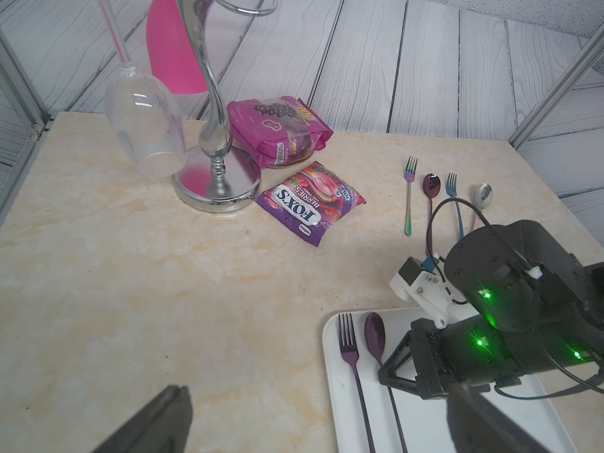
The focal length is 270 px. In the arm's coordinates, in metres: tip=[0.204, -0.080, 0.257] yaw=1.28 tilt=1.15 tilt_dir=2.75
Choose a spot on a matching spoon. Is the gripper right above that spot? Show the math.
Matching spoon: pixel (375, 338)
Going straight down, the gripper lands at: (256, 436)
Gap right in the picture ~ 0.139 m
Gap up in the picture ~ 0.097 m
Picture right, in the arm's axes = (cos(yaw), sin(yaw)) = (cos(1.28), sin(1.28)) = (0.287, 0.958)
Picture up, in the arm's axes = (-sin(yaw), cos(yaw)) = (-0.958, 0.287)
Move = gap right * picture right + gap up * picture up = 0.139 * (0.287, 0.958) + 0.097 * (-0.958, 0.287) = (-0.053, 0.161) m
Target = tip + move = (0.204, -0.080) + (-0.053, 0.161) = (0.151, 0.081) m
Length of the move = sqrt((-0.053)**2 + 0.161**2) = 0.169 m
Lined up (within 0.02 m)? 0.169 >= 0.02, so no
